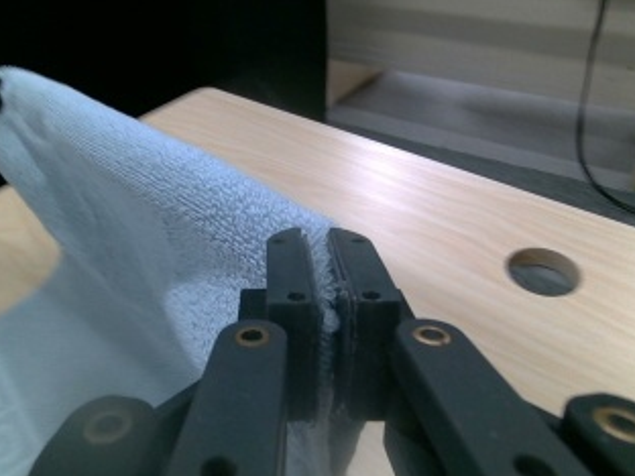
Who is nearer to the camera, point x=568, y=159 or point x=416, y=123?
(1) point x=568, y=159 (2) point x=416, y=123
1
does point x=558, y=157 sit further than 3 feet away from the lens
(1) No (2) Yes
2
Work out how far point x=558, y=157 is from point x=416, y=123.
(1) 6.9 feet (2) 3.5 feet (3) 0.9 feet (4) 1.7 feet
4
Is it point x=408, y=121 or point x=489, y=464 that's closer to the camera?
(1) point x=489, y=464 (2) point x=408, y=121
1
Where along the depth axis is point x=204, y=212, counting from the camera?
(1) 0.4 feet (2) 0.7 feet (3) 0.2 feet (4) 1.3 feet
1
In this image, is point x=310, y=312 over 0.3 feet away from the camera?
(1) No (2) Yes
1
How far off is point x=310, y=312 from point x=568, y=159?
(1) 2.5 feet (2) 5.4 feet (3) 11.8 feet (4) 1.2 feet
2
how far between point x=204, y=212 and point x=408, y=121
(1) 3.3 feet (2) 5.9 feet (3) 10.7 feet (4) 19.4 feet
2
